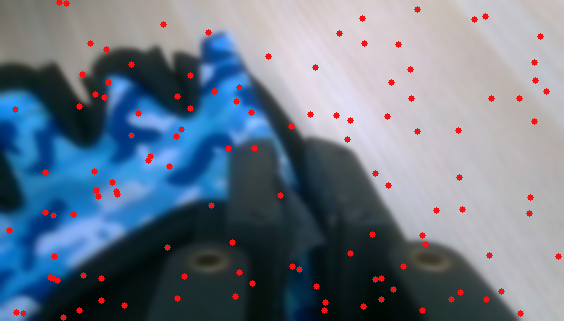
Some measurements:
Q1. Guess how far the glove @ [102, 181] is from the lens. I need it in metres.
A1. 0.115 metres

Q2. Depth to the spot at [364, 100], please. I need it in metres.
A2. 0.152 metres

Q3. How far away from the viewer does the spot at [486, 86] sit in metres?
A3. 0.153 metres

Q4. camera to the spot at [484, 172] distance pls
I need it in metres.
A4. 0.142 metres

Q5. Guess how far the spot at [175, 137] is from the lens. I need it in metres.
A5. 0.121 metres

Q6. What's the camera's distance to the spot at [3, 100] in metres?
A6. 0.113 metres

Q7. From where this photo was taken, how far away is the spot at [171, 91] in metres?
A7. 0.124 metres

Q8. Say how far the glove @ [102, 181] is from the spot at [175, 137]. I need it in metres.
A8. 0.020 metres

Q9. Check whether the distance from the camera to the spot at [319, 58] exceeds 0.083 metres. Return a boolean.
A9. true

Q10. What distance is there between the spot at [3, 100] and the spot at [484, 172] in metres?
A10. 0.126 metres

